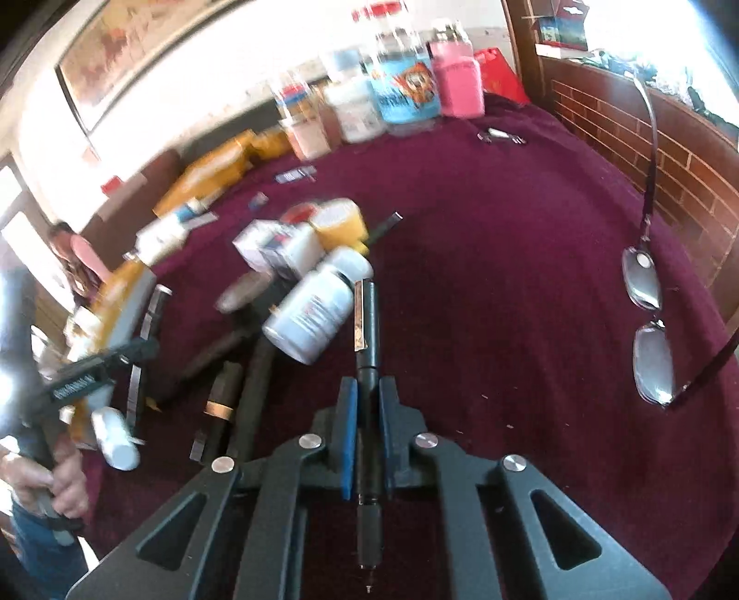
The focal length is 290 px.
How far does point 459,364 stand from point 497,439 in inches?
1.85

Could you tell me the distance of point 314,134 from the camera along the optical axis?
15.05 inches

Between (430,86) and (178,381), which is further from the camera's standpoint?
(430,86)

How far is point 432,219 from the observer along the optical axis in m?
0.233

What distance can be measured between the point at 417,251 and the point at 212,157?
79.7 cm

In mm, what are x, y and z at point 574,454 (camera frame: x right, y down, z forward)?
(100, 70, 97)

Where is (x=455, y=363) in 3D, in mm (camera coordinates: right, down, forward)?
(48, 29, 149)

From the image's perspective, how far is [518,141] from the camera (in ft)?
0.920

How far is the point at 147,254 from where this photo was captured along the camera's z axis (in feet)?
1.420

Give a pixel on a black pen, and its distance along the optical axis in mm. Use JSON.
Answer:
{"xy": [367, 323], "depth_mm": 130}

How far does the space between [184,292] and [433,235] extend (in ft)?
0.938

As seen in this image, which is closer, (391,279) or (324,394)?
(324,394)

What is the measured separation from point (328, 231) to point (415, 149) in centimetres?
21.7

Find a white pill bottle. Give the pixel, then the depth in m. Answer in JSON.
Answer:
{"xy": [314, 314], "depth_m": 0.164}

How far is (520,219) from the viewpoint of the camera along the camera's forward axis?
7.99 inches

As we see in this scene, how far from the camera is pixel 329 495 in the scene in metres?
0.063

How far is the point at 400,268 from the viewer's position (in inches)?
8.13

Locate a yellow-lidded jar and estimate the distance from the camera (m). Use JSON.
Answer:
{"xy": [340, 222], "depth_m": 0.210}

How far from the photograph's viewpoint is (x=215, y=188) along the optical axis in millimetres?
484

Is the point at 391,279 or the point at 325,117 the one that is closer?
the point at 391,279
